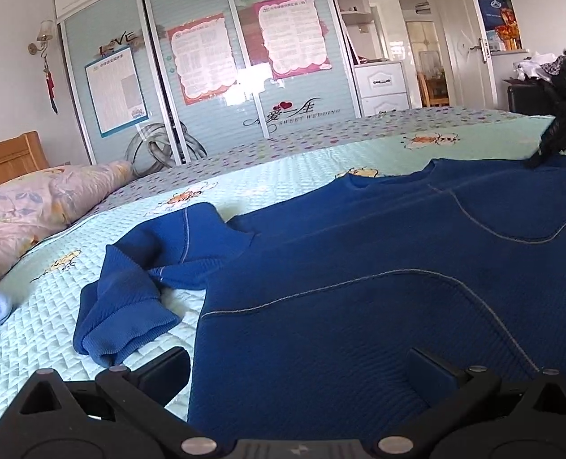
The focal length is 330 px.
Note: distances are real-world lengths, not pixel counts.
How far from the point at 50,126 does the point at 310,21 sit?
1917mm

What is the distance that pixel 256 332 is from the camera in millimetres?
202

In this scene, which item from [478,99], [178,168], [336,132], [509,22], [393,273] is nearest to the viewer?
[393,273]

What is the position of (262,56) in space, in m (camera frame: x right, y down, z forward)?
(-0.155, -1.234, 2.153)

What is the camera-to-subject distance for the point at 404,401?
4.87 inches

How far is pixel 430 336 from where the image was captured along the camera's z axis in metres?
0.161

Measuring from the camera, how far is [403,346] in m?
0.159

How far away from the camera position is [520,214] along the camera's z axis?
0.828 feet

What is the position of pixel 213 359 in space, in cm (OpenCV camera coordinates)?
(-4.2, 7.6, 18.5)

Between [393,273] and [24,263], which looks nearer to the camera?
[393,273]

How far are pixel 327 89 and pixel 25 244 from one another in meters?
2.101

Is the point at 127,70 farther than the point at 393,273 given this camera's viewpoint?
Yes

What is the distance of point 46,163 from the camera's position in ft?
4.974

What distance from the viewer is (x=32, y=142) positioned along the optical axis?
1421mm

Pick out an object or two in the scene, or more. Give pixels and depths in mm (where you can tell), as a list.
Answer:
- blue sweater [407, 282]: 211 mm
- flowered pillow [26, 211]: 801 mm
- bed [250, 175]

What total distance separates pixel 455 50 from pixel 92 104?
10.092 ft

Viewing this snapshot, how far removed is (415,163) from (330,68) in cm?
197.1

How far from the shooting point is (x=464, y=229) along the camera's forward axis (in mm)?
257
